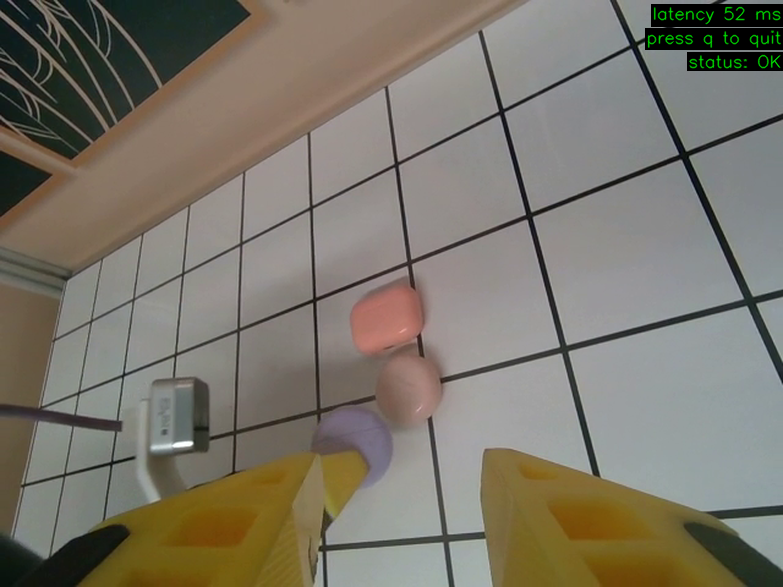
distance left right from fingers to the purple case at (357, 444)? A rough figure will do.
Estimate: 1 inch to the left.
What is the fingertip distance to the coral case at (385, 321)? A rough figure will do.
Approximately 10 inches.
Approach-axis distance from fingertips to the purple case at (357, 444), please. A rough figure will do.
6 inches forward.
